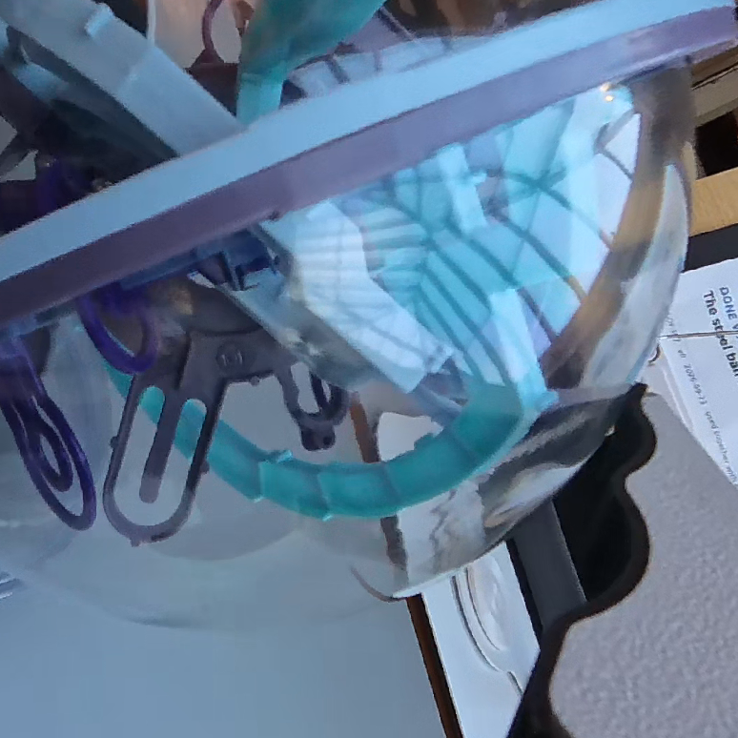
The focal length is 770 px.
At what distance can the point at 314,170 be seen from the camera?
78mm

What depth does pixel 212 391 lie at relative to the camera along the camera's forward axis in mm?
96

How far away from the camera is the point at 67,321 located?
89mm

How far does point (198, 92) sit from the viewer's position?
0.291 ft

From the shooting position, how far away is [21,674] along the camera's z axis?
0.179m

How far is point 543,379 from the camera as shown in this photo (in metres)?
0.108

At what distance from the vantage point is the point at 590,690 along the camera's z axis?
75mm

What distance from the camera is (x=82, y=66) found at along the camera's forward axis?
3.55 inches

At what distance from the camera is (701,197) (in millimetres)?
407
